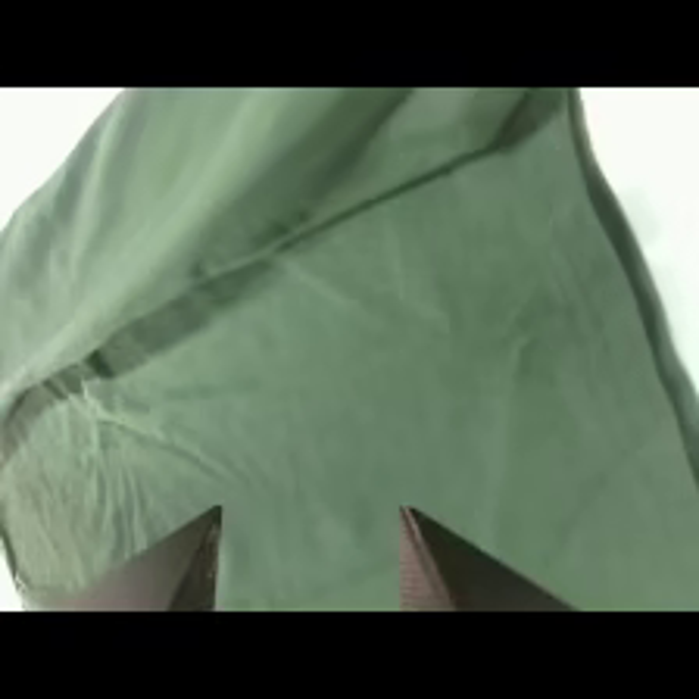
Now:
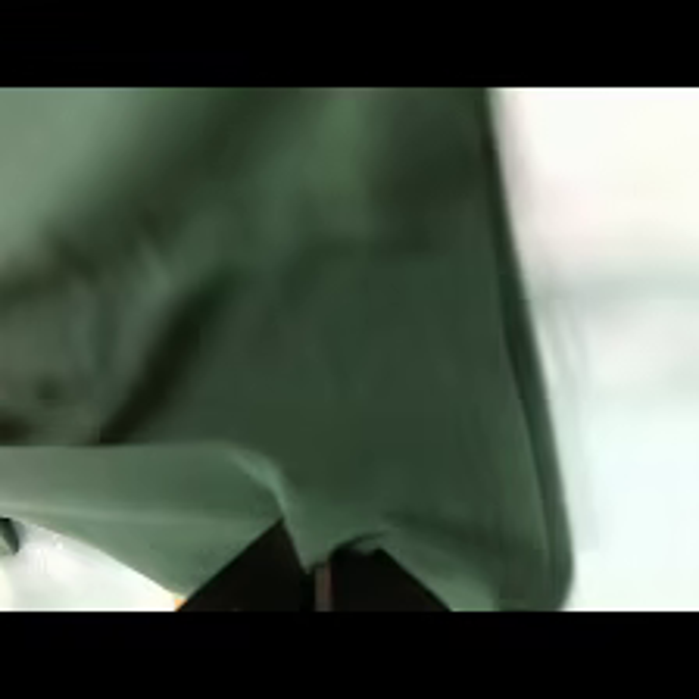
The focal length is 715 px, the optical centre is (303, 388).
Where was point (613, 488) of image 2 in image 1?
[690, 338]
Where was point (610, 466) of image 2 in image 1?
[685, 316]
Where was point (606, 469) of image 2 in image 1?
[683, 321]
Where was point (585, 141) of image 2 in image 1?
out of view
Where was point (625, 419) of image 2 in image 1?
[696, 264]
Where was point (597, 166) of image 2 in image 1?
out of view
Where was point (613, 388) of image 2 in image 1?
[682, 237]
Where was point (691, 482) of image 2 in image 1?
out of view
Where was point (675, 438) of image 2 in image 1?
out of view
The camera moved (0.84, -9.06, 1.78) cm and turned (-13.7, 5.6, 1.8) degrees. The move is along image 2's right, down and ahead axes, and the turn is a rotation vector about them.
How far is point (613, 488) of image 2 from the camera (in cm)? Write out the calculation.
Match in image 1: (690, 338)
Lens distortion: small
Without the rotation = (690, 338) rotated by (13.7, -5.6, -1.8) degrees = (615, 155)
Disparity in y = 155 - 488 = -333 px
Pixels from centre = 155 - 388 = -233 px
Depth = (focal length * move down - pixels from centre * move ahead) / disparity = (715 * (-9.06) - (-233) * 1.78) / (-333) = (-6477.9 - (-414.74)) / (-333) = -6063.16 / (-333) = 18.2 cm
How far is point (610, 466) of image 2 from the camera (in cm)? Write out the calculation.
Match in image 1: (685, 316)
Lens distortion: small
Without the rotation = (685, 316) rotated by (13.7, -5.6, -1.8) degrees = (612, 132)
Disparity in y = 132 - 466 = -334 px
Pixels from centre = 132 - 388 = -256 px
Depth = (focal length * move down - pixels from centre * move ahead) / disparity = (715 * (-9.06) - (-256) * 1.78) / (-334) = (-6477.9 - (-455.68)) / (-334) = -6022.22 / (-334) = 18.0 cm
